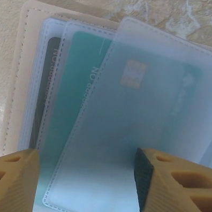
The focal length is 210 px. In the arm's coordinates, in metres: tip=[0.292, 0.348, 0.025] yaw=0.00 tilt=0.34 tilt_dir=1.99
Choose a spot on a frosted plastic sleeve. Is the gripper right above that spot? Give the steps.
Frosted plastic sleeve: pixel (152, 132)
Going straight down, the gripper lands at: (89, 155)
Error right in the picture: about 0.028 m
Error up in the picture: about 0.012 m
Picture right, in the arm's axes = (cos(yaw), sin(yaw)) = (cos(0.00), sin(0.00)) = (1.000, 0.000)
Picture up, in the arm's axes = (-sin(yaw), cos(yaw)) = (0.000, 1.000)
Move = error right * picture right + error up * picture up = 0.028 * (1.000, 0.000) + 0.012 * (0.000, 1.000) = (0.028, 0.012) m
Target = tip + move = (0.292, 0.348) + (0.028, 0.012) = (0.320, 0.360) m
Length of the move = sqrt(0.028^2 + 0.012^2) = 0.030 m
Lined up (within 0.02 m)? 0.030 >= 0.02, so no
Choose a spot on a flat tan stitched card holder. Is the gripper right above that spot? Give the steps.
Flat tan stitched card holder: pixel (16, 78)
Going straight down, the gripper lands at: (89, 155)
Error right in the picture: about -0.038 m
Error up in the picture: about 0.034 m
Picture right, in the arm's axes = (cos(yaw), sin(yaw)) = (cos(0.00), sin(0.00)) = (1.000, 0.000)
Picture up, in the arm's axes = (-sin(yaw), cos(yaw)) = (0.000, 1.000)
Move = error right * picture right + error up * picture up = -0.038 * (1.000, 0.000) + 0.034 * (0.000, 1.000) = (-0.038, 0.034) m
Target = tip + move = (0.292, 0.348) + (-0.038, 0.034) = (0.254, 0.382) m
Length of the move = sqrt((-0.038)^2 + 0.034^2) = 0.051 m
Lined up (within 0.02 m)? 0.051 >= 0.02, so no
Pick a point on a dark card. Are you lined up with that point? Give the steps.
Dark card: pixel (44, 82)
Going straight down, the gripper lands at: (89, 155)
Error right in the picture: about -0.019 m
Error up in the picture: about 0.034 m
Picture right, in the arm's axes = (cos(yaw), sin(yaw)) = (cos(0.00), sin(0.00)) = (1.000, 0.000)
Picture up, in the arm's axes = (-sin(yaw), cos(yaw)) = (0.000, 1.000)
Move = error right * picture right + error up * picture up = -0.019 * (1.000, 0.000) + 0.034 * (0.000, 1.000) = (-0.019, 0.034) m
Target = tip + move = (0.292, 0.348) + (-0.019, 0.034) = (0.273, 0.382) m
Length of the move = sqrt((-0.019)^2 + 0.034^2) = 0.039 m
Lined up (within 0.02 m)? 0.039 >= 0.02, so no
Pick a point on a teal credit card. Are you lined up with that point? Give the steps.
Teal credit card: pixel (78, 73)
Going straight down, the gripper lands at: (89, 155)
Error right in the picture: about -0.004 m
Error up in the picture: about 0.038 m
Picture right, in the arm's axes = (cos(yaw), sin(yaw)) = (cos(0.00), sin(0.00)) = (1.000, 0.000)
Picture up, in the arm's axes = (-sin(yaw), cos(yaw)) = (0.000, 1.000)
Move = error right * picture right + error up * picture up = -0.004 * (1.000, 0.000) + 0.038 * (0.000, 1.000) = (-0.004, 0.038) m
Target = tip + move = (0.292, 0.348) + (-0.004, 0.038) = (0.288, 0.386) m
Length of the move = sqrt((-0.004)^2 + 0.038^2) = 0.038 m
Lined up (within 0.02 m)? 0.038 >= 0.02, so no
